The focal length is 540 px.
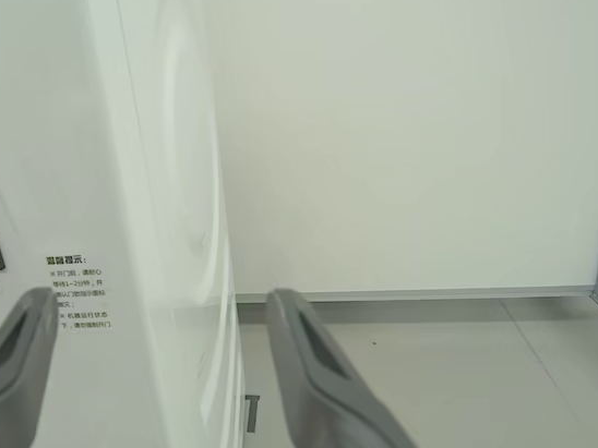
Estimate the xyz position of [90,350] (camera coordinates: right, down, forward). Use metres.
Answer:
(-0.121, 0.072, 0.289)

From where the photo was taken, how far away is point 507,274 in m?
1.048

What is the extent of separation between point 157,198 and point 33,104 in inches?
4.08

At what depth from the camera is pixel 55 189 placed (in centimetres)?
25.4

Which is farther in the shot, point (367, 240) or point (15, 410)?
point (367, 240)

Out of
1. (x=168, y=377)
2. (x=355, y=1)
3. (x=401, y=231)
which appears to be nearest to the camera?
(x=168, y=377)

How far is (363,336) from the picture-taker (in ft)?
3.526

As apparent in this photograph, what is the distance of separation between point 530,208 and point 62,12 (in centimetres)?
90.4

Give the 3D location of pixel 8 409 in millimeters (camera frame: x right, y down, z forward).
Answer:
(-43, 28, 70)

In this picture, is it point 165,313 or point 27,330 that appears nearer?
point 27,330

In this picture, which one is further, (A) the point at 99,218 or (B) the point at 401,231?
(B) the point at 401,231

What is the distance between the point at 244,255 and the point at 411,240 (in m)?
0.282

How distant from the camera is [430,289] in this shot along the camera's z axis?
104.6 centimetres

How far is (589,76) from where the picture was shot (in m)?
0.938

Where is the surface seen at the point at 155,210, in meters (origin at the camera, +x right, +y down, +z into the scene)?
(-0.087, -0.010, 0.317)

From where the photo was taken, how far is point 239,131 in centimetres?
91.5

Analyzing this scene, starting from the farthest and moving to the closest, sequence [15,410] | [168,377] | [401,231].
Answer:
[401,231] → [168,377] → [15,410]

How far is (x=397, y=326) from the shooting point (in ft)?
3.619

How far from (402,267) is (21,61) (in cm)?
86.1

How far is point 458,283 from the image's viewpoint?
3.435ft

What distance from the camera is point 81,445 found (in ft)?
1.038

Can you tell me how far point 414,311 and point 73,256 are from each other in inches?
37.77

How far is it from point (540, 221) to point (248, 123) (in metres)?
0.504
